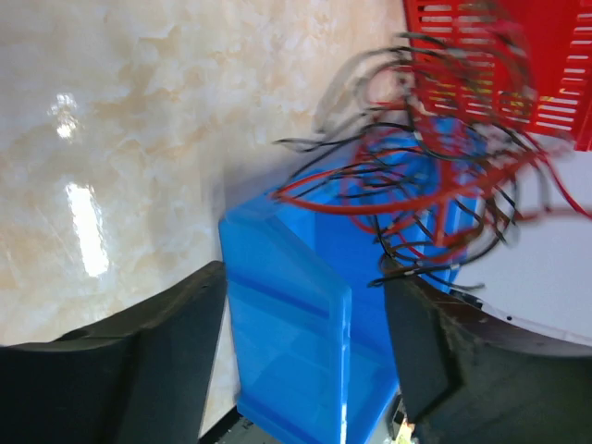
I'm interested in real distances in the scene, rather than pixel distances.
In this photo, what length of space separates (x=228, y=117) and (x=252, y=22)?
6.9 centimetres

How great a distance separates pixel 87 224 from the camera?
19.0cm

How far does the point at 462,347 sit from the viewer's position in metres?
0.07

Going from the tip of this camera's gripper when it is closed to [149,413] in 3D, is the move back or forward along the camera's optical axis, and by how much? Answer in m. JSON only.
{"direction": "back", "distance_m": 0.072}

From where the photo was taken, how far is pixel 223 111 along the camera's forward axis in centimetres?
25.0

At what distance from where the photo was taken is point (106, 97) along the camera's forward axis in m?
0.18

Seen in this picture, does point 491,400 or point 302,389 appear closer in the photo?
point 491,400

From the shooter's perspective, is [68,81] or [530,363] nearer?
[530,363]

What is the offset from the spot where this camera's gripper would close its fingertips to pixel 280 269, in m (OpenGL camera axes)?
(-0.014, -0.011, -0.086)

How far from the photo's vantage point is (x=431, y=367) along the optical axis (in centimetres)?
9.0

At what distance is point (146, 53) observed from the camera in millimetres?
196

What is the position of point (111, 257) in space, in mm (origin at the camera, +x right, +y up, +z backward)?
(-108, -20, -205)

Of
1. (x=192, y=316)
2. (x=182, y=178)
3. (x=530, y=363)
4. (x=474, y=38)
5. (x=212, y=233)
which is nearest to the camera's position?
(x=530, y=363)

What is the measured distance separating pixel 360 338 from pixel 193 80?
317 mm

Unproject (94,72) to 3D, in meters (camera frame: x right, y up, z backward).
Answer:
(-0.102, 0.074, -0.177)

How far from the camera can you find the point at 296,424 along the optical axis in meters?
0.30

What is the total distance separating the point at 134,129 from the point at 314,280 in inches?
5.30

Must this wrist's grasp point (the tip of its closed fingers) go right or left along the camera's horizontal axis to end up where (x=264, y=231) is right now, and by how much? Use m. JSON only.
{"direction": "left", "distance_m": 0.024}

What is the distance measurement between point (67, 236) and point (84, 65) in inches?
3.34

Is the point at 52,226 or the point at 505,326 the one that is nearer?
the point at 505,326

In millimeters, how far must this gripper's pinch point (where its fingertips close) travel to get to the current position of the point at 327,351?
108

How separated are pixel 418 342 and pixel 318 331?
0.14 metres

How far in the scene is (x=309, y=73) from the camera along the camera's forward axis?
0.32 m

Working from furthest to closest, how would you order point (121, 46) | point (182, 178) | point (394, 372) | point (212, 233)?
point (394, 372), point (212, 233), point (182, 178), point (121, 46)

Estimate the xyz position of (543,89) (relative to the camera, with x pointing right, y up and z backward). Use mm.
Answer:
(301, 166, -444)

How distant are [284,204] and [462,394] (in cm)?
18.9

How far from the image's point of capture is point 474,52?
452 millimetres
